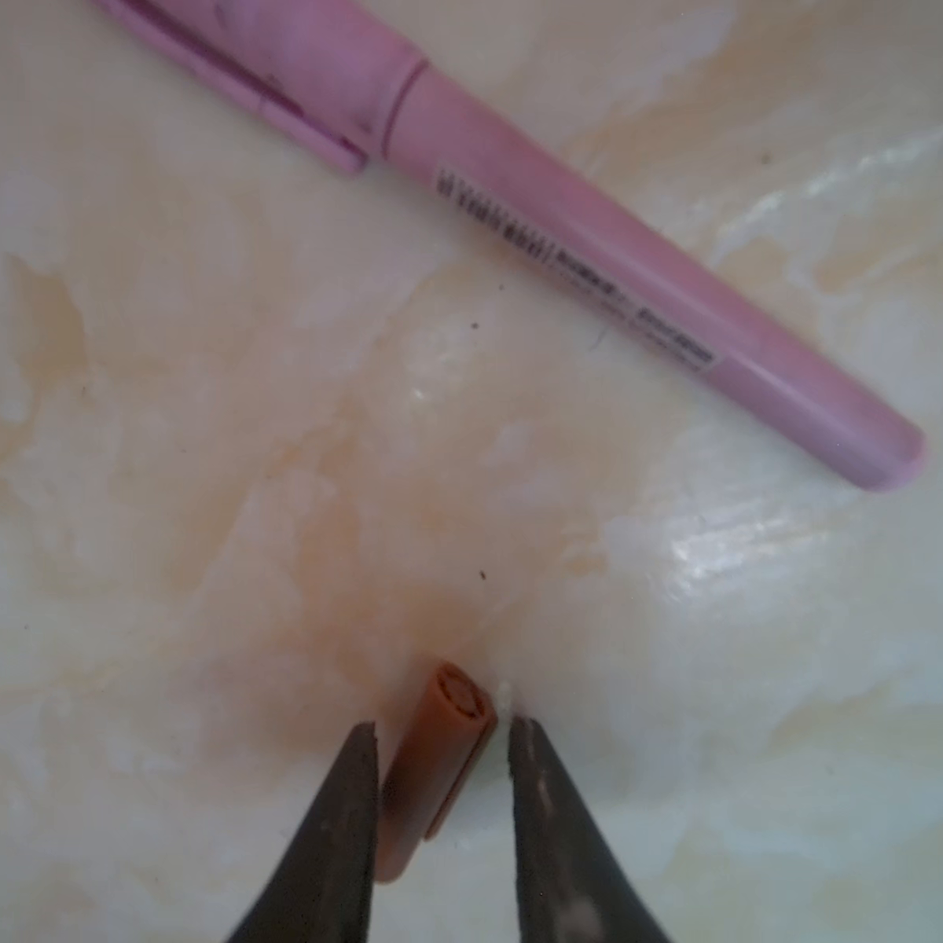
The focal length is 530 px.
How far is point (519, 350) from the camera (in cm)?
8.0
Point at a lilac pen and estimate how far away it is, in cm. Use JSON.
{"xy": [619, 269], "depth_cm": 6.7}
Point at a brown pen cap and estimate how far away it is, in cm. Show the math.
Position in the image: (436, 768)
Edges: (379, 881), (473, 680)
Size in pixels = sqrt((473 - 379)**2 + (881 - 680)**2) = 222 px
Actual size ~ 4.1 cm
Distance = focal length * actual size / size in pixels = 530 * 4.1 / 222 = 9.8 cm
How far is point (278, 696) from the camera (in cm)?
10.3
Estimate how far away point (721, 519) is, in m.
0.082
